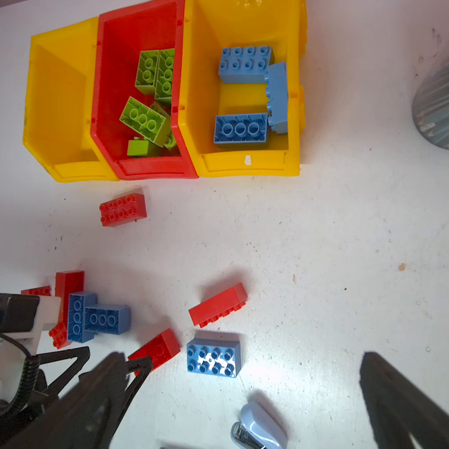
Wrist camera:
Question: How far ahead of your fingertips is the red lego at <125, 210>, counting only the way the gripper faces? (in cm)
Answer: roughly 26.6 cm

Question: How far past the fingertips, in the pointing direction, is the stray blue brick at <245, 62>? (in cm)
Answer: roughly 28.4 cm

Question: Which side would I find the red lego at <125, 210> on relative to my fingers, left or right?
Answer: left

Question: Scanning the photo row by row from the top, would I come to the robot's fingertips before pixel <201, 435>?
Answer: yes

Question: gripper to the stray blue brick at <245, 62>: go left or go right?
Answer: right

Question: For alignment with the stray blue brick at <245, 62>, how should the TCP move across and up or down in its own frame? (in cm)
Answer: 1.1 cm right / 11.1 cm up

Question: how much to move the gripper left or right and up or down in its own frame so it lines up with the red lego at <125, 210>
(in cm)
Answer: 15.6 cm left / 5.8 cm down

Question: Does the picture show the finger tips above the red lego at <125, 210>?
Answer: no

